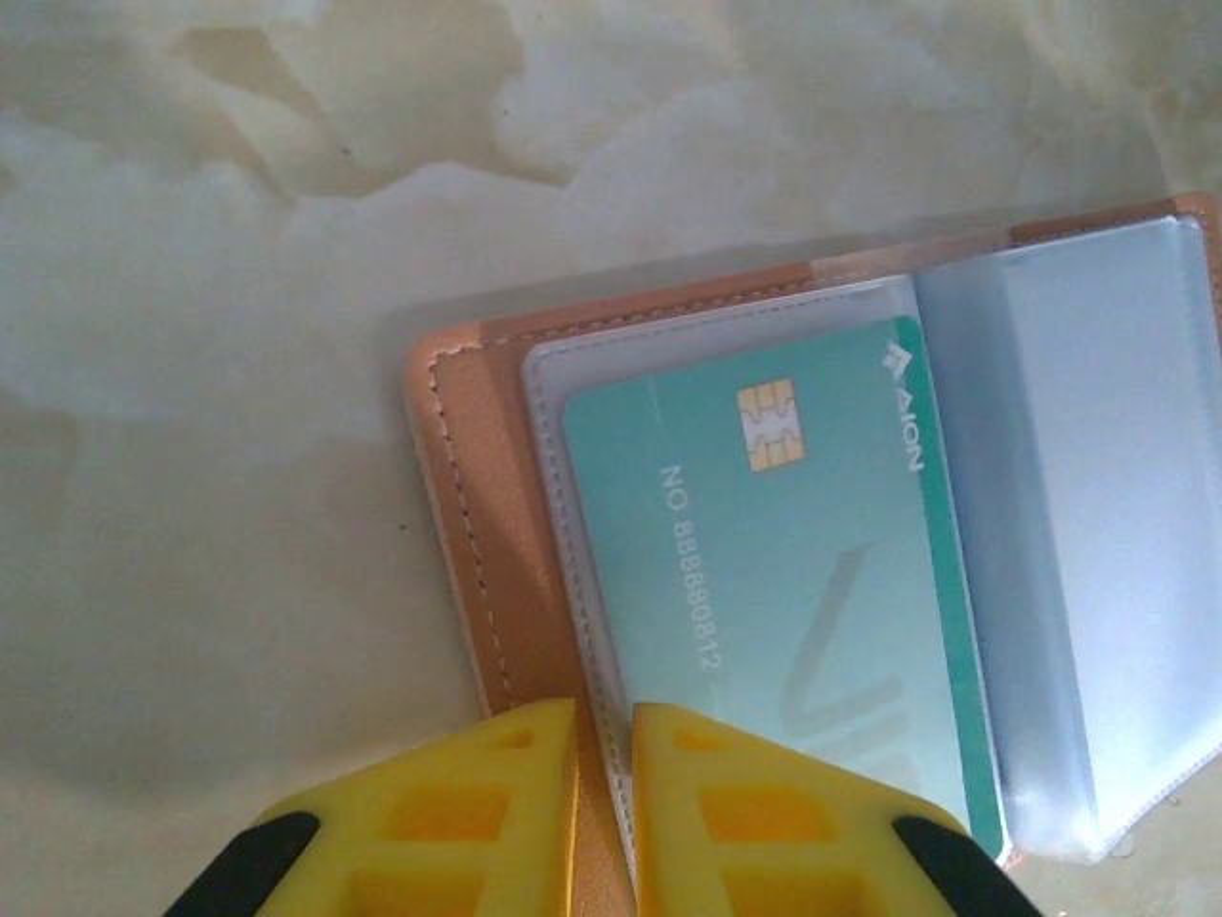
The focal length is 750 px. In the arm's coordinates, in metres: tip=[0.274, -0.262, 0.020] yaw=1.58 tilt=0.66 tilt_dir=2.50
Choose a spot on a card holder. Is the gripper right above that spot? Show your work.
Card holder: at (478, 574)
Spot straight below the gripper: (604, 739)
Gap right in the picture ≈ -0.016 m
Gap up in the picture ≈ 0.020 m
Picture right, in the arm's axes = (cos(yaw), sin(yaw)) = (cos(1.58), sin(1.58)) = (-0.009, 1.000)
Picture up, in the arm's axes = (-sin(yaw), cos(yaw)) = (-1.000, -0.009)
Move = gap right × picture right + gap up × picture up = -0.016 × (-0.009, 1.000) + 0.020 × (-1.000, -0.009) = (-0.020, -0.016) m
New position = tip + move = (0.274, -0.262) + (-0.020, -0.016) = (0.254, -0.278) m
Distance to move = √((-0.020)² + (-0.016)²) = 0.026 m
Lined up (within 0.02 m)? 0.026 ≥ 0.02, so no
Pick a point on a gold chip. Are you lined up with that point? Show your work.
Gold chip: at (770, 421)
Spot straight below the gripper: (604, 739)
Gap right in the picture ≈ 0.021 m
Gap up in the picture ≈ 0.040 m
Picture right, in the arm's axes = (cos(yaw), sin(yaw)) = (cos(1.58), sin(1.58)) = (-0.009, 1.000)
Picture up, in the arm's axes = (-sin(yaw), cos(yaw)) = (-1.000, -0.009)
Move = gap right × picture right + gap up × picture up = 0.021 × (-0.009, 1.000) + 0.040 × (-1.000, -0.009) = (-0.040, 0.021) m
New position = tip + move = (0.274, -0.262) + (-0.040, 0.021) = (0.234, -0.241) m
Distance to move = √((-0.040)² + 0.021²) = 0.045 m
Lined up (within 0.02 m)? 0.045 ≥ 0.02, so no
